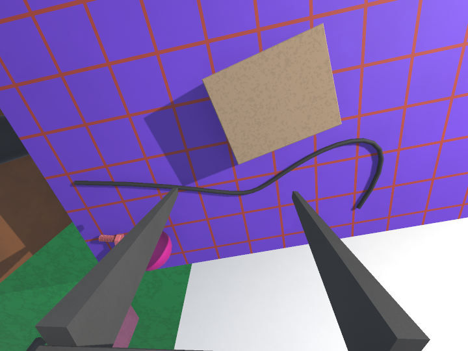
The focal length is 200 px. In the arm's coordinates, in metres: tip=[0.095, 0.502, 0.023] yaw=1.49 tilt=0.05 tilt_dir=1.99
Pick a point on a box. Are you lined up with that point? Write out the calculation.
Box: at (276, 95)
Going straight down, the gripper lands at: (233, 161)
Error right in the picture: about 0.039 m
Error up in the picture: about 0.082 m
Picture right, in the arm's axes = (cos(yaw), sin(yaw)) = (cos(1.49), sin(1.49)) = (0.081, 0.997)
Picture up, in the arm's axes = (-sin(yaw), cos(yaw)) = (-0.997, 0.081)
Move = error right * picture right + error up * picture up = 0.039 * (0.081, 0.997) + 0.082 * (-0.997, 0.081) = (-0.079, 0.046) m
New position = tip + move = (0.095, 0.502) + (-0.079, 0.046) = (0.016, 0.548) m
Distance to move = sqrt((-0.079)^2 + 0.046^2) = 0.091 m
Lined up (within 0.02 m)? 0.091 >= 0.02, so no
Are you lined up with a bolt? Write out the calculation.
Bolt: at (111, 238)
Going straight down, the gripper lands at: (233, 161)
Error right in the picture: about -0.179 m
Error up in the picture: about -0.121 m
Picture right, in the arm's axes = (cos(yaw), sin(yaw)) = (cos(1.49), sin(1.49)) = (0.081, 0.997)
Picture up, in the arm's axes = (-sin(yaw), cos(yaw)) = (-0.997, 0.081)
Move = error right * picture right + error up * picture up = -0.179 * (0.081, 0.997) + (-0.121) * (-0.997, 0.081) = (0.106, -0.188) m
New position = tip + move = (0.095, 0.502) + (0.106, -0.188) = (0.201, 0.314) m
Distance to move = sqrt(0.106^2 + (-0.188)^2) = 0.216 m
Lined up (within 0.02 m)? 0.216 >= 0.02, so no
